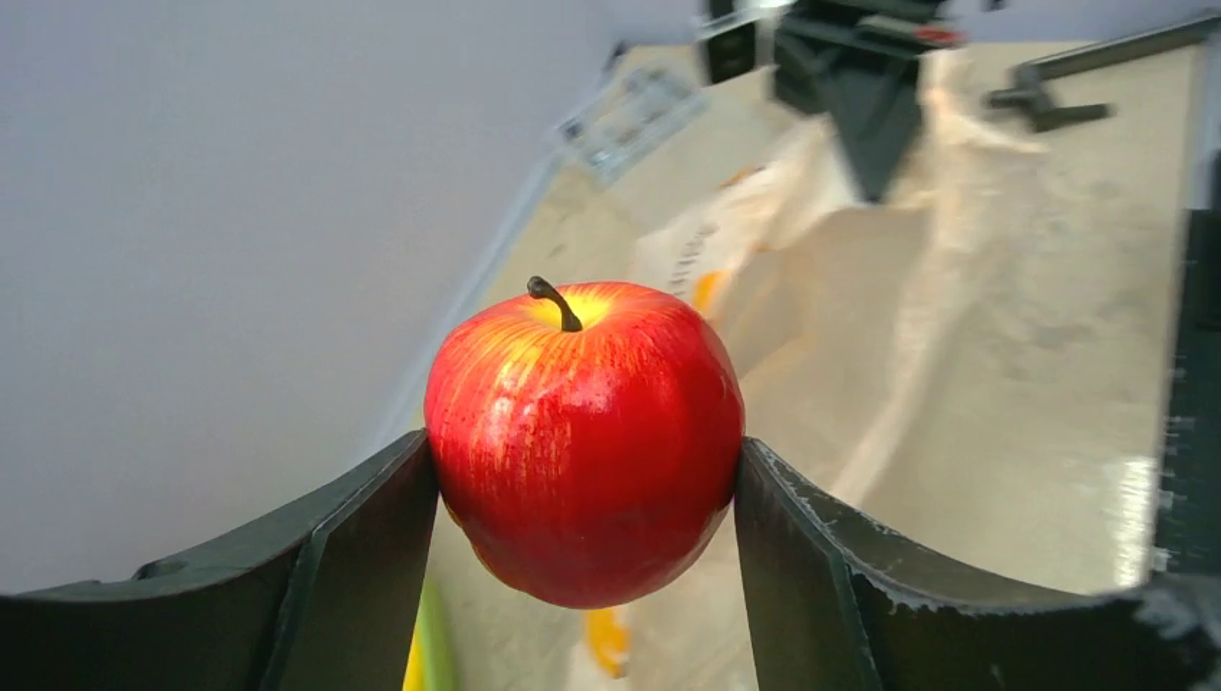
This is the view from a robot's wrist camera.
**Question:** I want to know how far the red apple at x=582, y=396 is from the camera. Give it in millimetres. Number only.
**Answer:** 115

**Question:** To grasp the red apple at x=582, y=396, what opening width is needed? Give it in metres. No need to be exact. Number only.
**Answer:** 0.06

